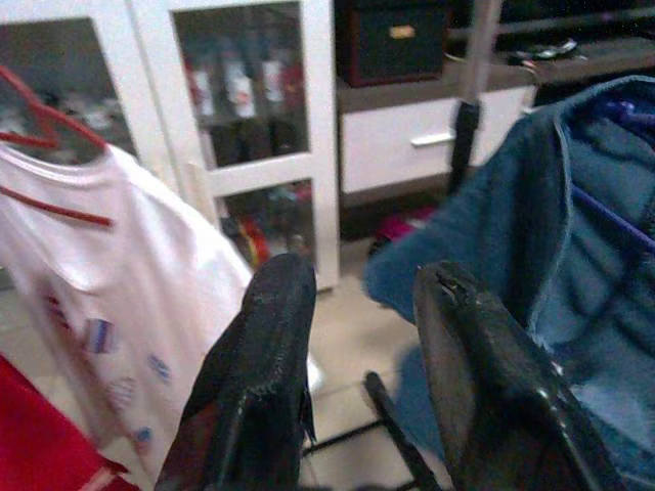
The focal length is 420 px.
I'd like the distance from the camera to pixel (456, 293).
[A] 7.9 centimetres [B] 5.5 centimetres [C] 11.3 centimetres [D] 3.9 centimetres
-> [A]
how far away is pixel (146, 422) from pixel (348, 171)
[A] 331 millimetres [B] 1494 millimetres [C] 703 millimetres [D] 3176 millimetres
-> [C]
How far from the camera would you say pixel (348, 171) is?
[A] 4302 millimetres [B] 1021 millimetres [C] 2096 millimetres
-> [B]
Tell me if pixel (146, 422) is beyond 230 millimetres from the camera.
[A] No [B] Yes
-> [B]
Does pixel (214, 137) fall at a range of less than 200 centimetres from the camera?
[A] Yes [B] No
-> [A]
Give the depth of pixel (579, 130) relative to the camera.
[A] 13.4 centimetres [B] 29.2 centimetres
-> [B]
